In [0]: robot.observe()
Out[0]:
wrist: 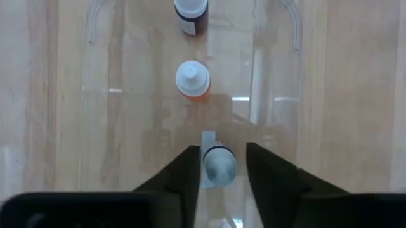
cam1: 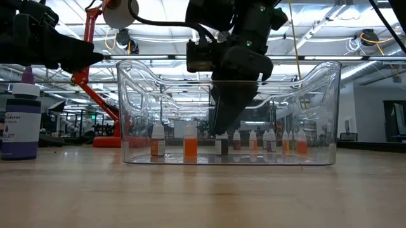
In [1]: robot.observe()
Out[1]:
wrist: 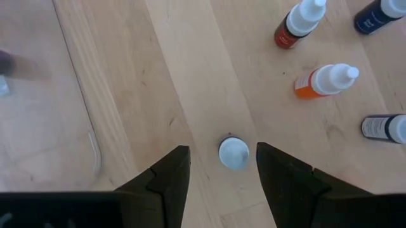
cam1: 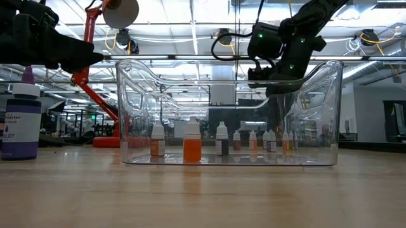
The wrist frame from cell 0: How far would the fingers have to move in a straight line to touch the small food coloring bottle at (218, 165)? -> About 1.1 cm.
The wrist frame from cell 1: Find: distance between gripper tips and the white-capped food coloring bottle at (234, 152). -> Estimated at 0.8 cm.
